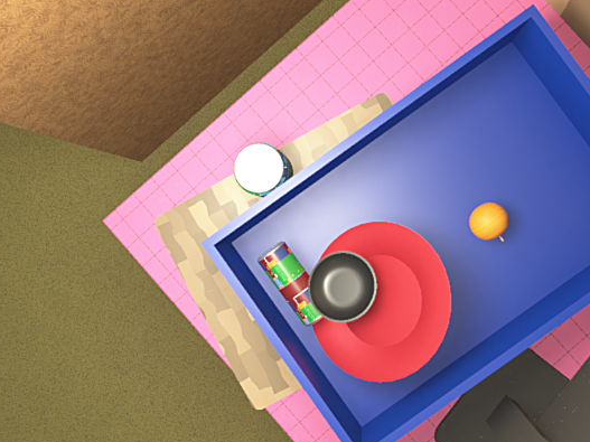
For this image, determine the depth of the can at [290, 281]. Use metres. Answer in a sentence.
Answer:
I'd estimate 1.31 metres.
For this image, determine the depth of point [137, 363]. Use metres. Answer in a sentence.
Answer:
I'd estimate 2.27 metres.
For this image, determine the depth of the jar at [261, 169]. Use metres. Answer in a sentence.
Answer:
I'd estimate 1.27 metres.
For this image, determine the depth of the plate at [395, 307]. Use metres. Answer in a sentence.
Answer:
I'd estimate 1.30 metres.
For this image, determine the depth of the bowl at [342, 287]. Use metres. Answer in a sentence.
Answer:
I'd estimate 1.31 metres.
For this image, determine the depth of point [306, 335]. Use metres. Answer in a sentence.
Answer:
I'd estimate 1.40 metres.
What's the as-the-crow-flies distance from the bowl at [342, 287] to the jar at [261, 169], in metres? Tell me briefly.
Answer:
About 0.22 metres.
